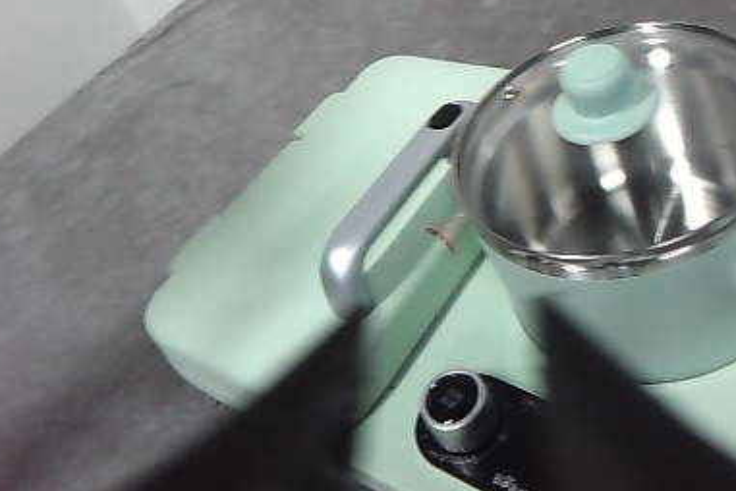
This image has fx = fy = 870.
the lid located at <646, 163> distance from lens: 37.8 cm
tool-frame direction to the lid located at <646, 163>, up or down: Down
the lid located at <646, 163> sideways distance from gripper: Right: 8.6 cm
